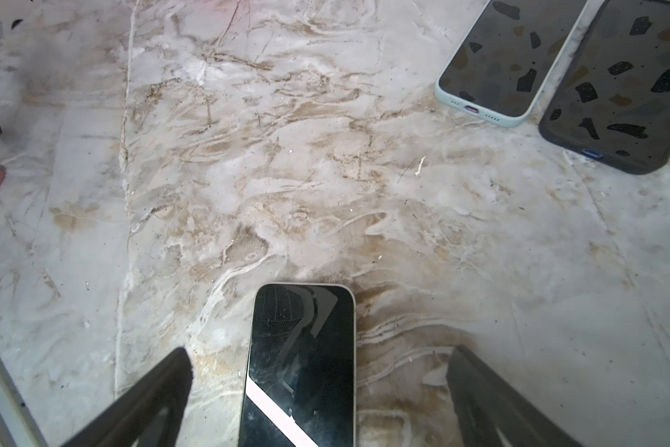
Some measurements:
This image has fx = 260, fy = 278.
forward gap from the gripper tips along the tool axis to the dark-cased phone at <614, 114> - 5.3 inches
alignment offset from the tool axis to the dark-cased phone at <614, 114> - Right by 8.4 inches and up by 2.4 inches
